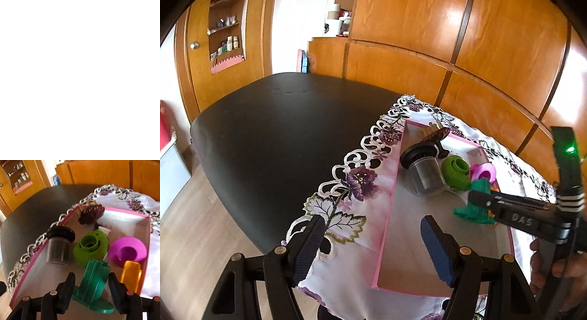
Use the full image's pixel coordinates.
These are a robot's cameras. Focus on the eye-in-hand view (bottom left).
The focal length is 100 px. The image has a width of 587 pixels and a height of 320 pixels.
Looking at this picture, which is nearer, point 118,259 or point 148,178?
point 118,259

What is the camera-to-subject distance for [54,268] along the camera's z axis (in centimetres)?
18.0

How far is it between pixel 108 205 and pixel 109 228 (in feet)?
0.346

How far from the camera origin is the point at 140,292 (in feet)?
0.283

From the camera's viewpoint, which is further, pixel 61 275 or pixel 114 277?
pixel 61 275

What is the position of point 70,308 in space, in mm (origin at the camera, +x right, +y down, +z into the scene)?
(-19, 108, 124)

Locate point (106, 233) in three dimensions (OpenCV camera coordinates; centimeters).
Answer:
(4.9, -1.3, 17.1)

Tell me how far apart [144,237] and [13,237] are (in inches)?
17.73

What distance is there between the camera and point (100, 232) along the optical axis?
0.516 ft

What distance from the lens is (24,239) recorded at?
0.296 meters

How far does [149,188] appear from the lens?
0.278m

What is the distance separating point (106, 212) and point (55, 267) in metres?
0.171

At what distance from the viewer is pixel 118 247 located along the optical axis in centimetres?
12.8

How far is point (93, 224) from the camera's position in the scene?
0.223 meters

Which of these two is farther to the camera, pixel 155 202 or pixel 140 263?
pixel 155 202

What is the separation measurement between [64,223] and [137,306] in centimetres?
21.9

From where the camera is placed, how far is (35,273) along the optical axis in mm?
178
